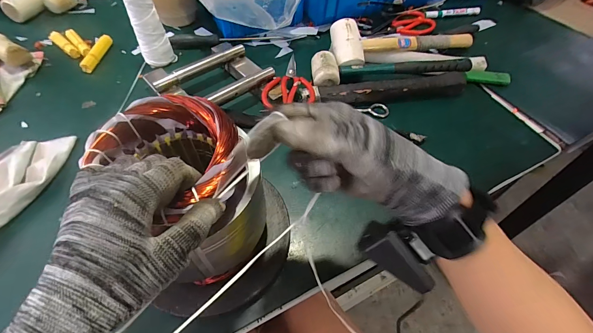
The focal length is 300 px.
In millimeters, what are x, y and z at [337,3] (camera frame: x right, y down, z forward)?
(88, -348, 642)

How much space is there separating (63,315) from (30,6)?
0.801m

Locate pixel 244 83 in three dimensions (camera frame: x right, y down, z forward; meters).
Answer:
(-0.086, -0.138, 0.500)

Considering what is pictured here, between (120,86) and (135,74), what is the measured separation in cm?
3.8

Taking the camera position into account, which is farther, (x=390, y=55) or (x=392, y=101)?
(x=390, y=55)

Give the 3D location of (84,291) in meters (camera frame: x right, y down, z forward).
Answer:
(-0.116, 0.068, 0.164)

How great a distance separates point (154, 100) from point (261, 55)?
0.374 metres

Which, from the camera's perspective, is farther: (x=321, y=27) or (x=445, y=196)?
(x=321, y=27)

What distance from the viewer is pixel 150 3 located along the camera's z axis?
51.5 cm

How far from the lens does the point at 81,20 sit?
696 millimetres

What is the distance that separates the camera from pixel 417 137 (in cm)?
47.5

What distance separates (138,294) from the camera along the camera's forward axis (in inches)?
7.00

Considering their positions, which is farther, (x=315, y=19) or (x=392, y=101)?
(x=315, y=19)

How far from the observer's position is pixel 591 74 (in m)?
0.538

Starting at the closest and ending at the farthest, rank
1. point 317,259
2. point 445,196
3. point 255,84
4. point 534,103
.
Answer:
point 445,196 < point 317,259 < point 255,84 < point 534,103

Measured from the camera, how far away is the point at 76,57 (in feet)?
1.927

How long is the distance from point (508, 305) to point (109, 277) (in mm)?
282

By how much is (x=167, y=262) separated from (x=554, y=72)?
790mm

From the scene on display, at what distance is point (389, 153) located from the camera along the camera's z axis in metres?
0.209

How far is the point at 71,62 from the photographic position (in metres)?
0.581

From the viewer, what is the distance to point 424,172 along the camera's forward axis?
21.5cm

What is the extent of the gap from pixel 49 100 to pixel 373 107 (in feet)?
1.859

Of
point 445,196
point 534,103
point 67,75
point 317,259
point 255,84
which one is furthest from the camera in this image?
point 534,103
